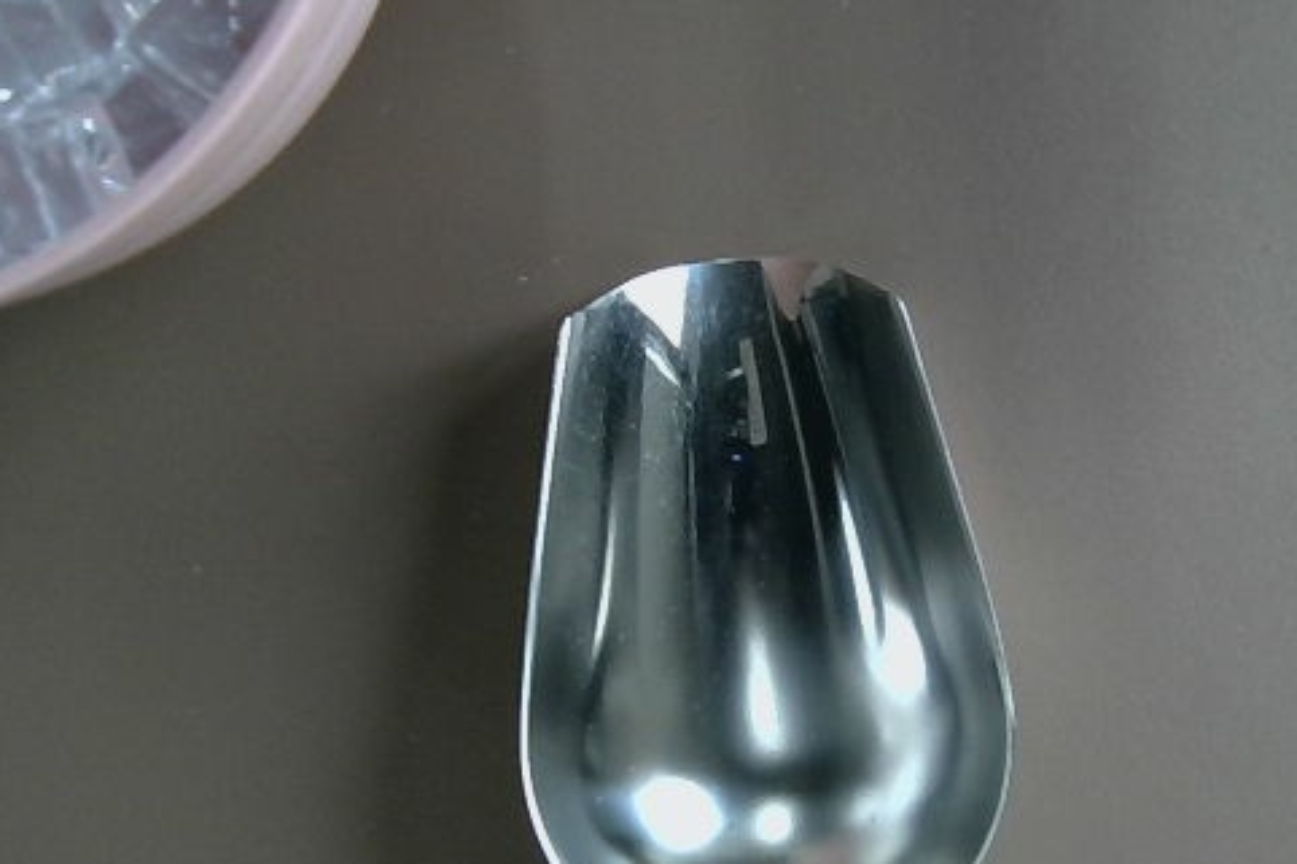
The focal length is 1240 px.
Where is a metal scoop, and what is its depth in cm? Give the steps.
Position in the image: (768, 722)
Edges: (523, 744), (1007, 744)
Apparent span = 1007 - 523 = 484 px
Actual span ≈ 9.8 cm
Distance = focal length * actual span / apparent span = 1240 * 9.8 / 484 = 25.1 cm
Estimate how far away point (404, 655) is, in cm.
28.9
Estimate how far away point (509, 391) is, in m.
0.28
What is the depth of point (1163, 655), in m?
0.29
